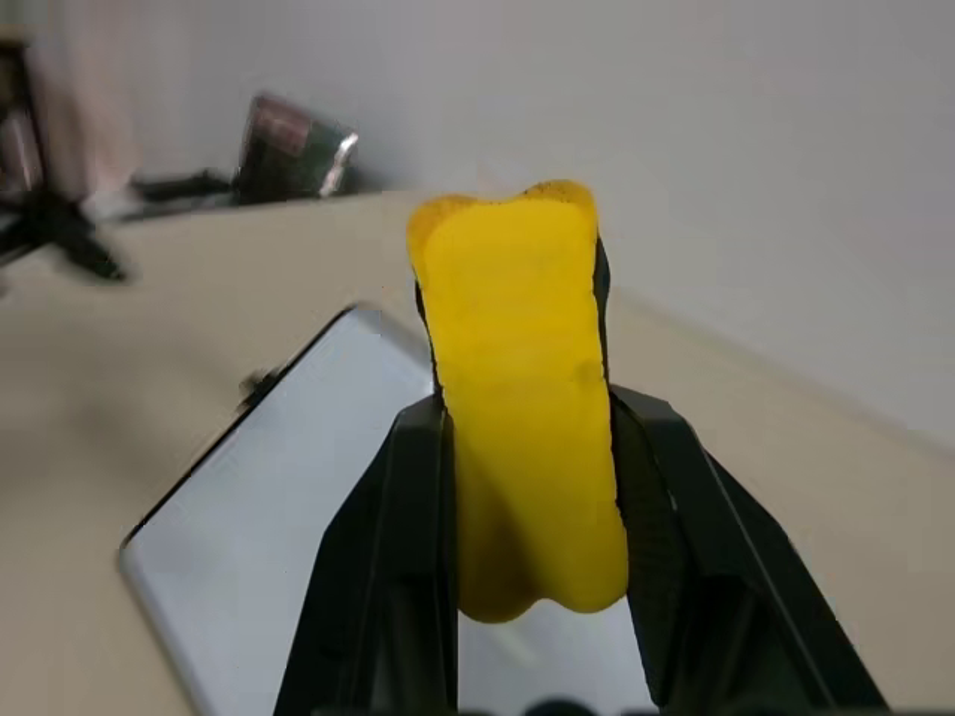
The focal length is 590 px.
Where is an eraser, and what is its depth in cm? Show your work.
Location: (523, 434)
Opposite edges: (499, 201), (539, 598)
Apparent size = sqrt((539 - 499)^2 + (598 - 201)^2) = 399 px
Actual size ≈ 5.8 cm
Depth = focal length * actual size / apparent size = 590 * 5.8 / 399 = 8.6 cm
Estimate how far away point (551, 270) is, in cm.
8.7
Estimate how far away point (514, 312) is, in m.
0.085
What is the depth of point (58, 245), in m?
0.290
